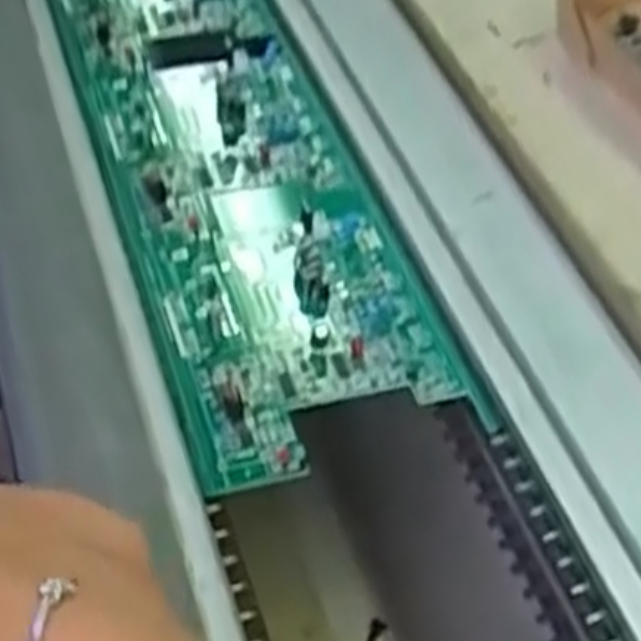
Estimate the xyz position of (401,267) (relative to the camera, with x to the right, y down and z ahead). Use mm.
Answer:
(29, -19, 429)

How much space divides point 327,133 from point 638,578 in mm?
235

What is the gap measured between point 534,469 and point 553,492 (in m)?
0.011

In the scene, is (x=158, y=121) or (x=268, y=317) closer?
(x=268, y=317)

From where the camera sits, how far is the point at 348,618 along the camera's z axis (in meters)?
0.442

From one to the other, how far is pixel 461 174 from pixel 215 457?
0.511 ft

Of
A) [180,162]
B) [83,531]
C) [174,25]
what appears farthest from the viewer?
[174,25]

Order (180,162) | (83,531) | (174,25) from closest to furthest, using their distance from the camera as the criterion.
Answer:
(83,531)
(180,162)
(174,25)

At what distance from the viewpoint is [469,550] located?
17.93 inches

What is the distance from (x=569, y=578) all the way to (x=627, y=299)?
0.124 meters

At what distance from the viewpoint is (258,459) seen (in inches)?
14.22

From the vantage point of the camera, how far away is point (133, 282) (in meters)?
0.414

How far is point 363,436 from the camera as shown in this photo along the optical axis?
46.3 cm

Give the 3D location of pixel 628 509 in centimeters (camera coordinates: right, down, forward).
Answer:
(8.9, 5.5, 34.0)

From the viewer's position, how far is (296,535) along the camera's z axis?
0.454 meters

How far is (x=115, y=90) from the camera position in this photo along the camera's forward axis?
509mm

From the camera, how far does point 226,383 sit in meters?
0.385

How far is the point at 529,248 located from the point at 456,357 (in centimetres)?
6.1

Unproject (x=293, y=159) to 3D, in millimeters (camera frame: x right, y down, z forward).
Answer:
(-11, -64, 476)

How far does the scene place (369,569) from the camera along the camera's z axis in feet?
1.497

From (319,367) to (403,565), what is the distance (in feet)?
0.344
